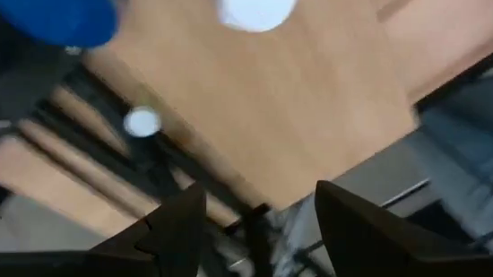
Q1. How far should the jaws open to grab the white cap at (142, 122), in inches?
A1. Roughly 1.2 inches.

